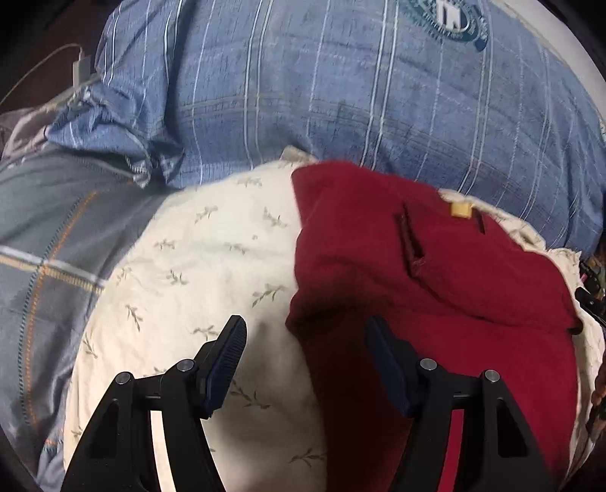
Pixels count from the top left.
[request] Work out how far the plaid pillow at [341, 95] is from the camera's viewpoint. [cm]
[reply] 21.7
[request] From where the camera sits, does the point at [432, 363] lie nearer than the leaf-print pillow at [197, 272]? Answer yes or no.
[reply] yes
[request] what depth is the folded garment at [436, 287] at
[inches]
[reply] 6.0
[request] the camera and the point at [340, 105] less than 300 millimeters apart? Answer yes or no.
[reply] yes
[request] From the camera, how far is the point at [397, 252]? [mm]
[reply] 154
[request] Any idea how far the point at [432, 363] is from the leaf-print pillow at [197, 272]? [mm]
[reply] 165
